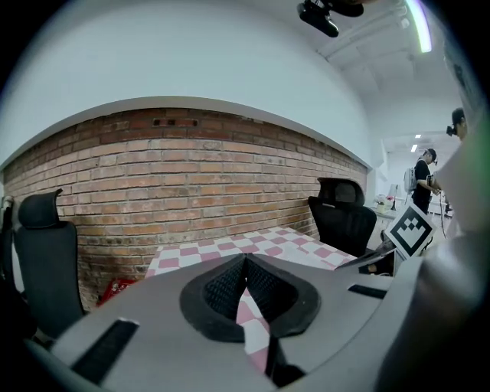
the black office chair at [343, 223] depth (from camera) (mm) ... 563
